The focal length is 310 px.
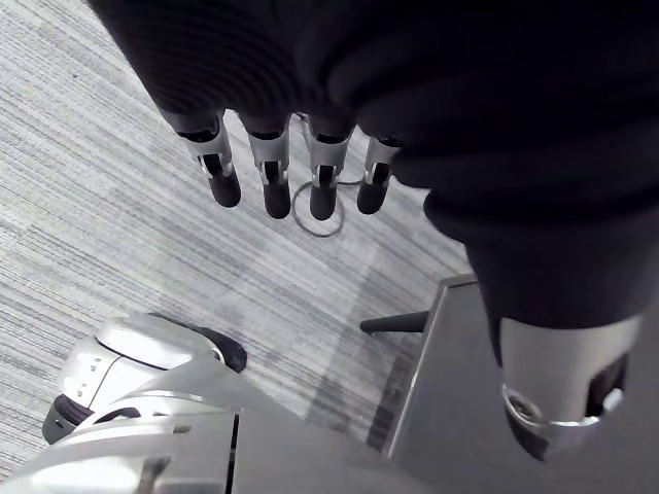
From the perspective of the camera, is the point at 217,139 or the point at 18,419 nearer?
the point at 217,139

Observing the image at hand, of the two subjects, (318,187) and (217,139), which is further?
(318,187)

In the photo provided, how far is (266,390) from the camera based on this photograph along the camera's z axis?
2.000 ft

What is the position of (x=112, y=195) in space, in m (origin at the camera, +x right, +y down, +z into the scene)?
(-0.398, -0.105, 0.545)

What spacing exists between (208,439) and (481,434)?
11.13 inches

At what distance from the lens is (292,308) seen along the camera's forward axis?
658 mm

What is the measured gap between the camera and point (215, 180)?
0.148 meters

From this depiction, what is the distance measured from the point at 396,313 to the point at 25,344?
68.8 centimetres

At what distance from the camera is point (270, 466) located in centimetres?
8.0

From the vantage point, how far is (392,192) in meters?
0.819

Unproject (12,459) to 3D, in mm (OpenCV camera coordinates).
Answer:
(-478, 300, 438)

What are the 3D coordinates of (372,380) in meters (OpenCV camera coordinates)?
(0.074, 0.287, 0.712)

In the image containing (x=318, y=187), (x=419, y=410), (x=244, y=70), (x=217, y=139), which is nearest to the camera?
(x=244, y=70)

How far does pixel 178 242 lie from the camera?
58.0 centimetres

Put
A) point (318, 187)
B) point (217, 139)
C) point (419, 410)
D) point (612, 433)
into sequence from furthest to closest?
point (419, 410)
point (612, 433)
point (318, 187)
point (217, 139)

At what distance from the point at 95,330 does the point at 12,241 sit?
18.4cm

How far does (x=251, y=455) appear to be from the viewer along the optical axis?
0.271ft

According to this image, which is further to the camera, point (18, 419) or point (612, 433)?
point (18, 419)

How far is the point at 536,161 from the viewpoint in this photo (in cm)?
4.2

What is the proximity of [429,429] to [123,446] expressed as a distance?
0.333 metres

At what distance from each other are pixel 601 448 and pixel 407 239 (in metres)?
0.624

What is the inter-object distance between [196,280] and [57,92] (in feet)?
1.303

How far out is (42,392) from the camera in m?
0.467
